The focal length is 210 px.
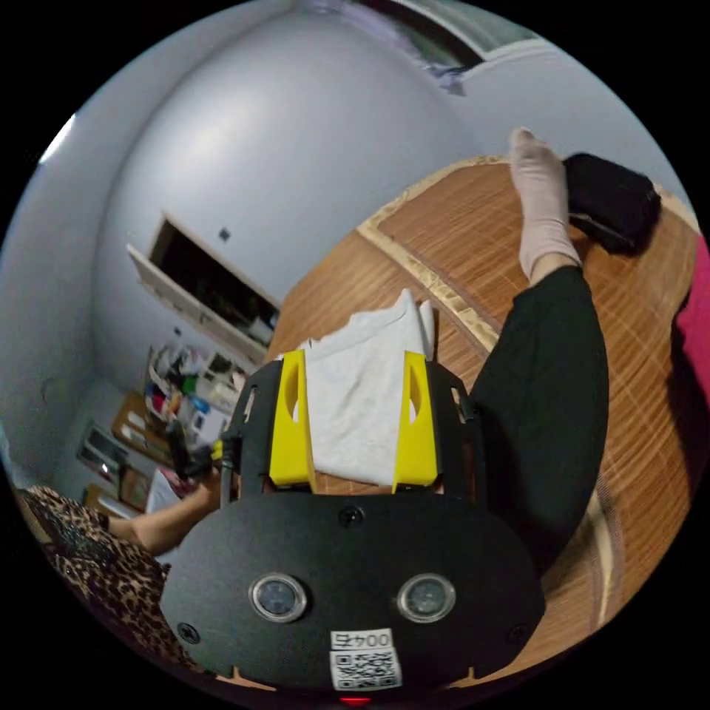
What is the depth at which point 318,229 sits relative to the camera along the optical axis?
196.9cm

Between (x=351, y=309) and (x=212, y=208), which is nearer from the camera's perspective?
(x=351, y=309)

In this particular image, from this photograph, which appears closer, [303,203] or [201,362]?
[303,203]

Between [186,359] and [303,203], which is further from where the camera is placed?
[186,359]

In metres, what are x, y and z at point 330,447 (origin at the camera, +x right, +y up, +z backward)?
(-0.057, -0.189, -0.434)

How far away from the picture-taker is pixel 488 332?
0.36 metres

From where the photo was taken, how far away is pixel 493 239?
461 millimetres

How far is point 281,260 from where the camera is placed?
2.28m

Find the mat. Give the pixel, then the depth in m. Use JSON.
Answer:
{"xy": [458, 244], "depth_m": 0.557}

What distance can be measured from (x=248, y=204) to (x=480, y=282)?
254.1 centimetres

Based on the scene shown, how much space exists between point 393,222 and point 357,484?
1.35 m

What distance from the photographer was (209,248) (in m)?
2.11

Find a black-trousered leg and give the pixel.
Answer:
(543, 399)

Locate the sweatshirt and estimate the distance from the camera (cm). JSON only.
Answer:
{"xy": [362, 399], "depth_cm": 46.0}

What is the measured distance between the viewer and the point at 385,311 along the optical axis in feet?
1.96

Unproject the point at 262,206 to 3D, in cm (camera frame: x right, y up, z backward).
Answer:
(-102.8, 171.1, -177.6)

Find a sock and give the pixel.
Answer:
[540,200]

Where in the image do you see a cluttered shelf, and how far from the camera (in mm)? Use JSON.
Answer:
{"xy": [185, 385], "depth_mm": 2752}

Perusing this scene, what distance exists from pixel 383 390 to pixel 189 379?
372.9 cm

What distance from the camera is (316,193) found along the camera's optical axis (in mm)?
1670

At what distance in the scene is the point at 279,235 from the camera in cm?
203.8

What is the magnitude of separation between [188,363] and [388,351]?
3.69 metres
